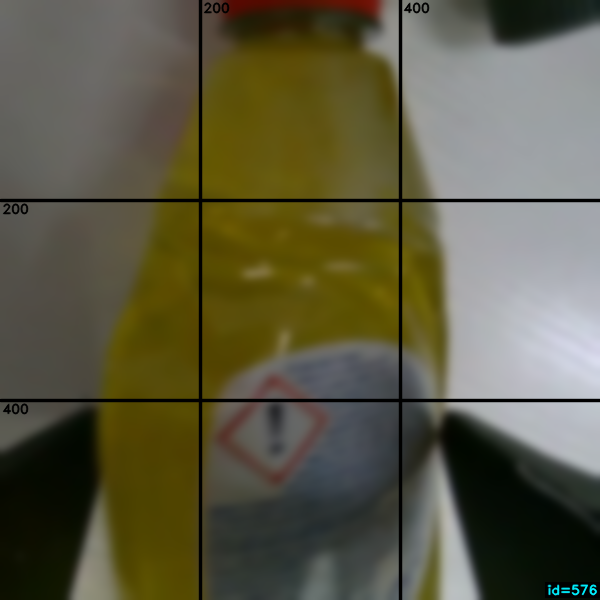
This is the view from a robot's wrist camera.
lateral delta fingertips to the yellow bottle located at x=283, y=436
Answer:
0.2 centimetres to the right
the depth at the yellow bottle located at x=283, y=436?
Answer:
10.3 centimetres
